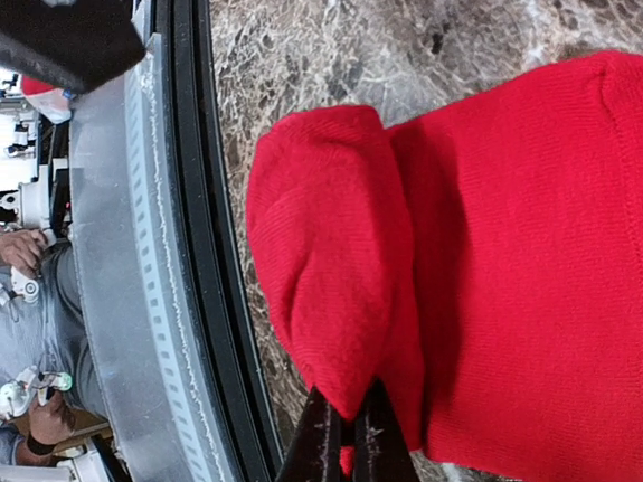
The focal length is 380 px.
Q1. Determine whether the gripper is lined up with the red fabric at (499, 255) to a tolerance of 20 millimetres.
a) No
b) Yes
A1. a

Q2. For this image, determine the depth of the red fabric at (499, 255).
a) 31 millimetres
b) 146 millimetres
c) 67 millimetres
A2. c

